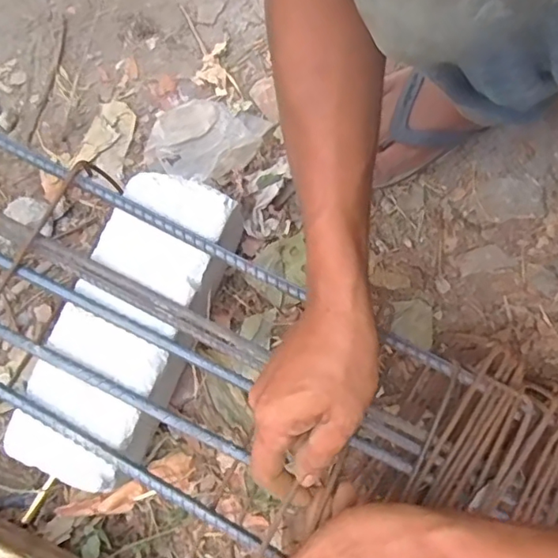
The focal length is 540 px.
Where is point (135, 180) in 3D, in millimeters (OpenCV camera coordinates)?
(-128, -88, 486)

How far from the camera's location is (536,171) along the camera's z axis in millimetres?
582

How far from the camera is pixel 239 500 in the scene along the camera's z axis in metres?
0.514

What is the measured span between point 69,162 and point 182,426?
1.080 ft

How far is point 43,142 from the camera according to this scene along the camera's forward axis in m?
0.596

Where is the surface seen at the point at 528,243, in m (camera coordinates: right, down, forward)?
(0.261, -0.038, 0.568)

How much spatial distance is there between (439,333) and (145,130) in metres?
0.388

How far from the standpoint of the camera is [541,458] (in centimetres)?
42.5

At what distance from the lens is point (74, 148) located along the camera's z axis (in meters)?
0.604

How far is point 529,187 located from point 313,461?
0.391 metres

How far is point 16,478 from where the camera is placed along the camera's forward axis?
0.525 metres

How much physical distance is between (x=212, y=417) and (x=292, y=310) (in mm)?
134

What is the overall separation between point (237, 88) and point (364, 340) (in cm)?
37.0

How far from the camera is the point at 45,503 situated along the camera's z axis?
51.2cm

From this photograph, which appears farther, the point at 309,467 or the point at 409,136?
the point at 409,136

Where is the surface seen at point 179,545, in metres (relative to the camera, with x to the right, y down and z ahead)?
(-0.096, 0.255, 0.519)

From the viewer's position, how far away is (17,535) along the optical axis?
47.3 centimetres

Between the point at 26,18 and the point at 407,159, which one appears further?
the point at 26,18

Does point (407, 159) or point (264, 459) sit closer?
point (264, 459)

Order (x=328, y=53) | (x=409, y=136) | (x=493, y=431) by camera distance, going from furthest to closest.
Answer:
(x=409, y=136), (x=493, y=431), (x=328, y=53)

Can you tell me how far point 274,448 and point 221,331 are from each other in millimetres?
129

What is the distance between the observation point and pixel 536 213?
0.573 m

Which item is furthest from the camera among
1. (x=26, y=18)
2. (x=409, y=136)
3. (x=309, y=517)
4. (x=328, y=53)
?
(x=26, y=18)
